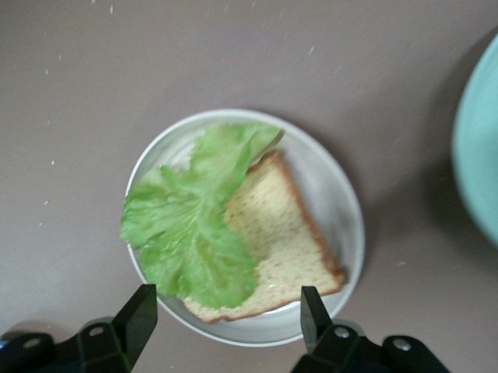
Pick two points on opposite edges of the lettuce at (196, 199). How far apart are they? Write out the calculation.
Physical span ≈ 14.4 cm
Endpoints: (180, 297), (208, 127)
Apparent span = √((208 − 180)² + (297 − 127)²) = 172 px
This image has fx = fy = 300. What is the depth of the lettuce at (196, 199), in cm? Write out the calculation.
Distance = focal length × physical span / apparent span = 300 × 14.4 / 172 = 25.1 cm
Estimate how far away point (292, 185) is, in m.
0.22
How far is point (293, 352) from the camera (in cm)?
27.8
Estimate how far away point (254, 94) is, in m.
0.24
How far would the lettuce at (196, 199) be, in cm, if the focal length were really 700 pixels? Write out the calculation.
Distance = focal length × physical span / apparent span = 700 × 14.4 / 172 = 58.6 cm
